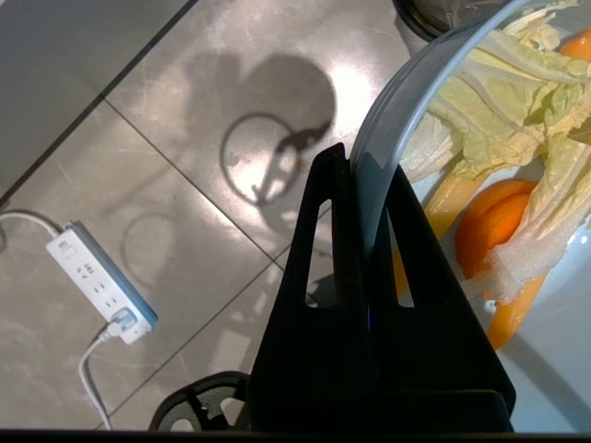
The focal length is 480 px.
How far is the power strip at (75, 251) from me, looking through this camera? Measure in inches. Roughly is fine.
30
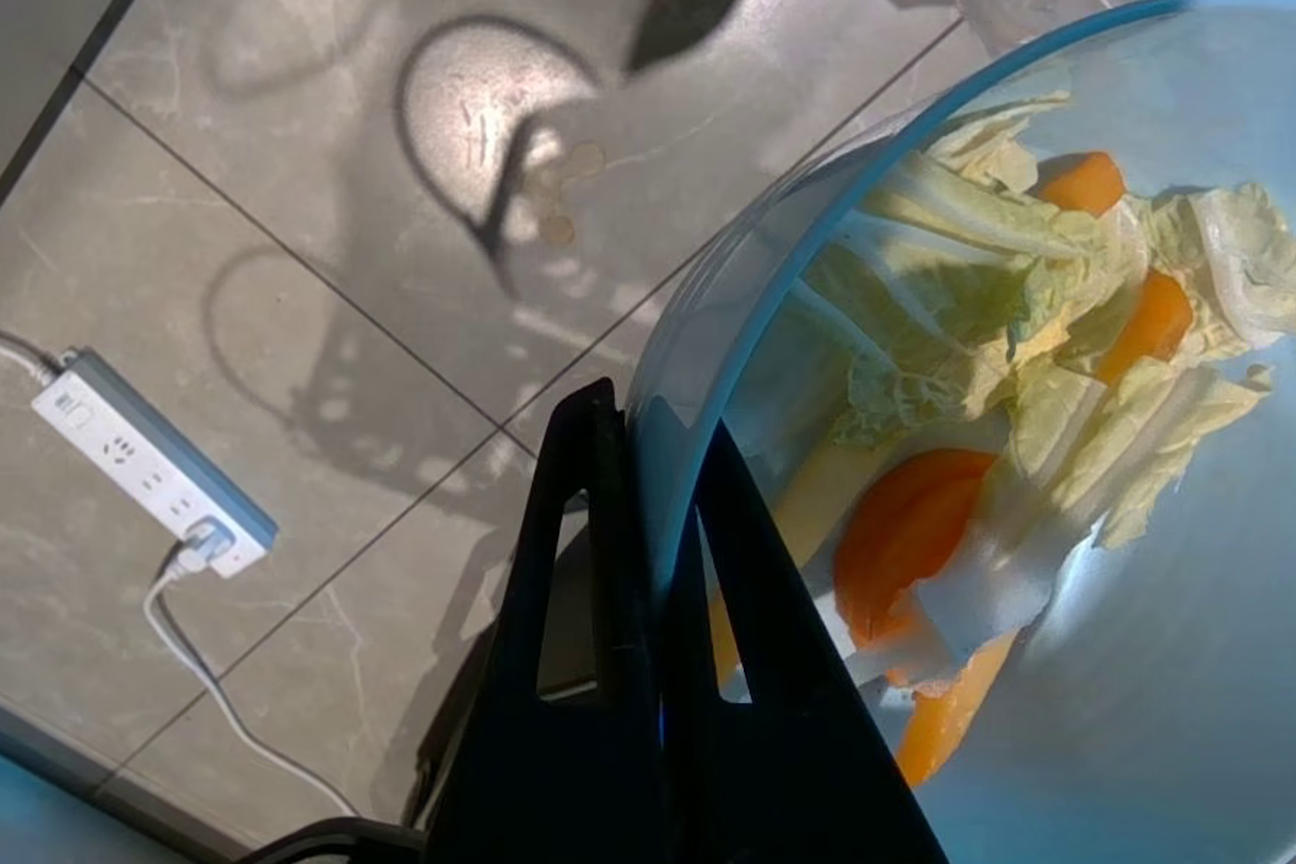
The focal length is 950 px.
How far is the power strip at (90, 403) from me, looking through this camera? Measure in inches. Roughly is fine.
28
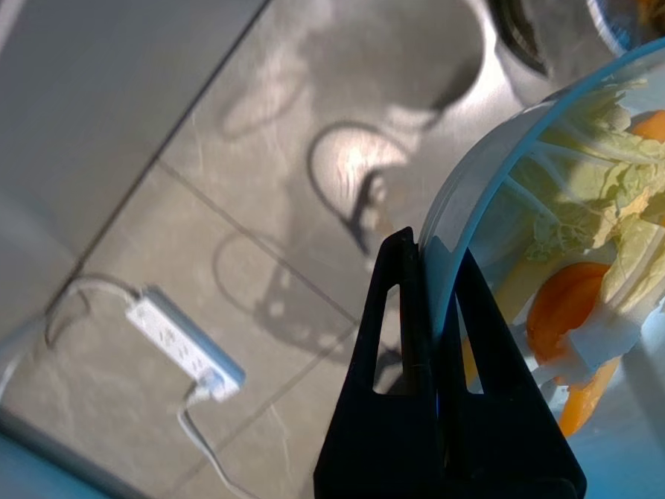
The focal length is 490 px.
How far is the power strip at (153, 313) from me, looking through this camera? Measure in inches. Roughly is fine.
29
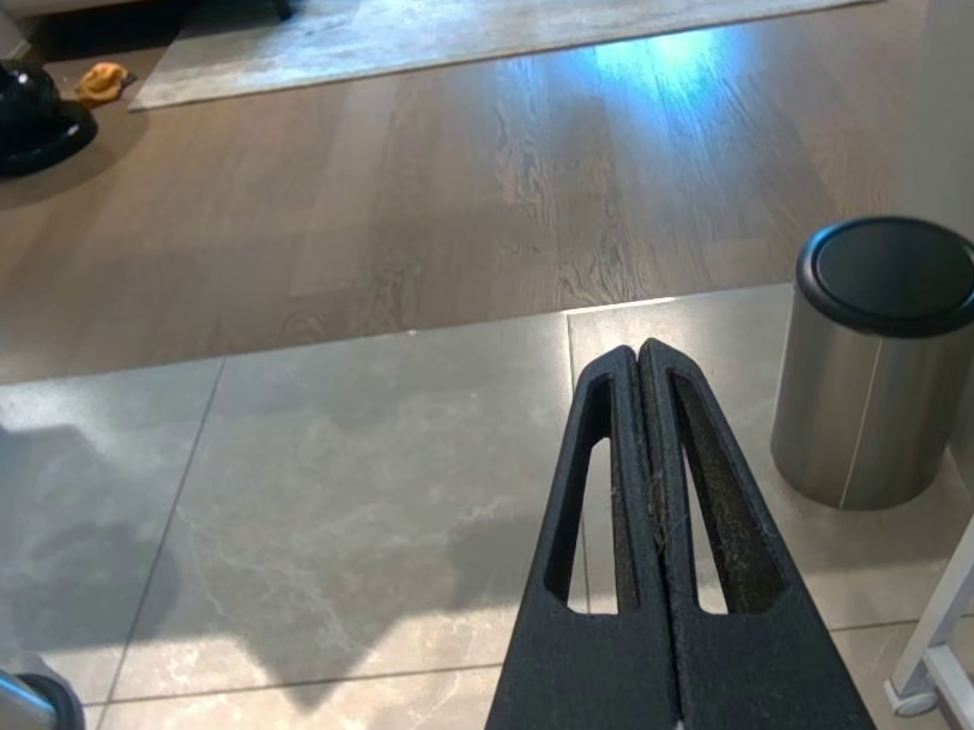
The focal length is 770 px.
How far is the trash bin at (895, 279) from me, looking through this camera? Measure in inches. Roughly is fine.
33
